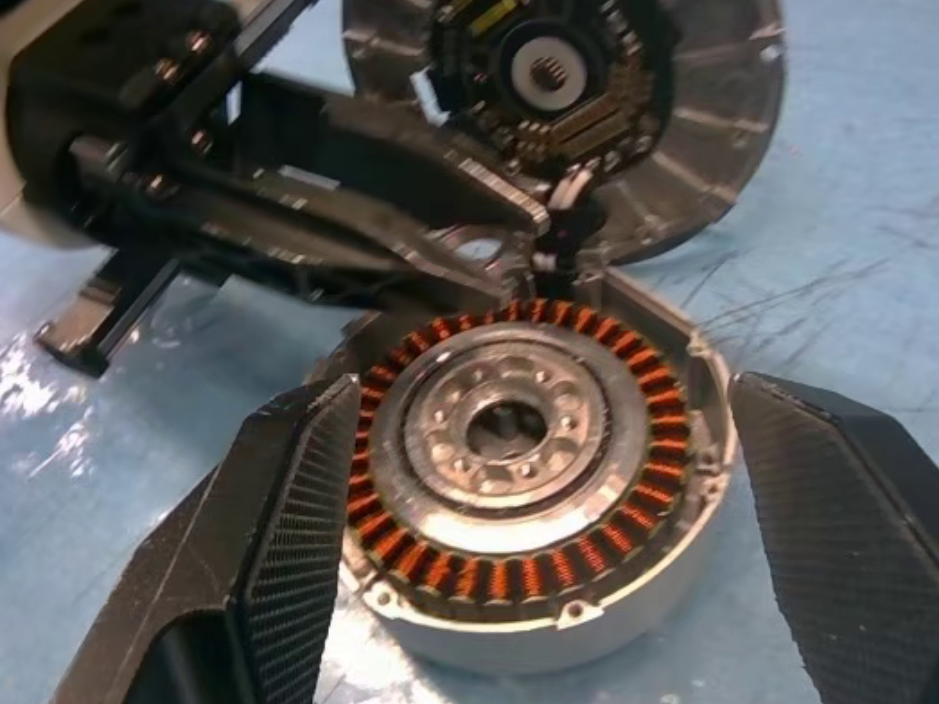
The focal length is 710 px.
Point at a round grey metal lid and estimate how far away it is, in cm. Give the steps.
Pixel: (654, 92)
Endpoints: (352, 73), (783, 73)
Size in pixels = 783 − 352 = 431 px
Real size ≈ 9.1 cm
Distance = focal length × real size / size in pixels = 710 × 9.1 / 431 = 15.0 cm
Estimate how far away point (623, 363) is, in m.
0.16
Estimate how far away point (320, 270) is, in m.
0.14
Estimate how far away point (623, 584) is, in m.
0.13
